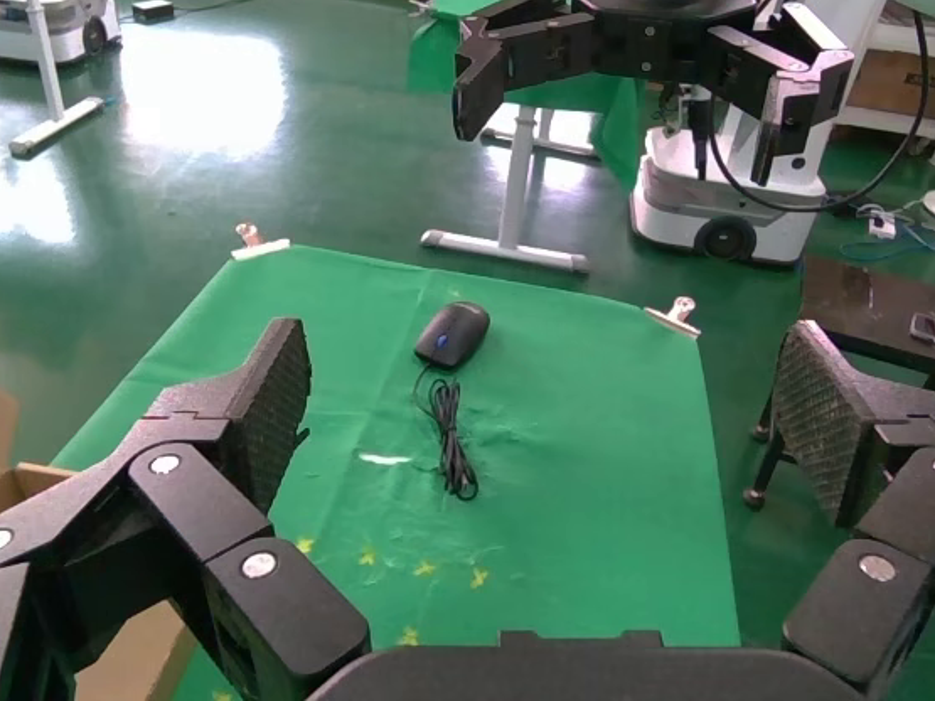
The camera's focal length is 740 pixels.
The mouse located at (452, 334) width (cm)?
6.3
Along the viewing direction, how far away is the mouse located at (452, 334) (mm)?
810
